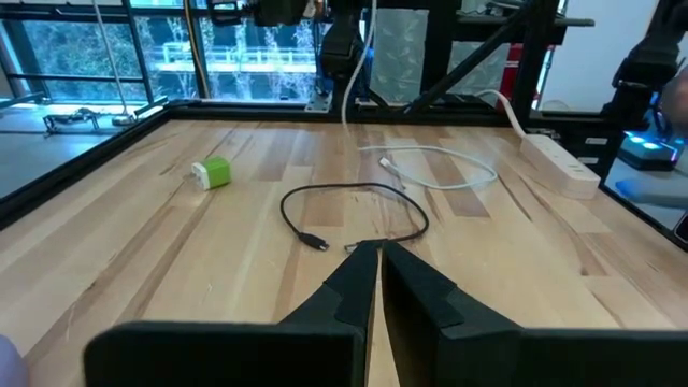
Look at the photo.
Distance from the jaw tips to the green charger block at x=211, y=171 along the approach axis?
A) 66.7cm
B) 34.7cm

B) 34.7cm

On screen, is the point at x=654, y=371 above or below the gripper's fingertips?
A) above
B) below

B) below

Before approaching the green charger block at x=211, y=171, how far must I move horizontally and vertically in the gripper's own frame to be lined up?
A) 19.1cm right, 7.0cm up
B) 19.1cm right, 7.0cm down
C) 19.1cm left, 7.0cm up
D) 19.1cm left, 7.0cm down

D) 19.1cm left, 7.0cm down

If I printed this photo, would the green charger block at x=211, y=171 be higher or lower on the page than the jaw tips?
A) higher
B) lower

A) higher

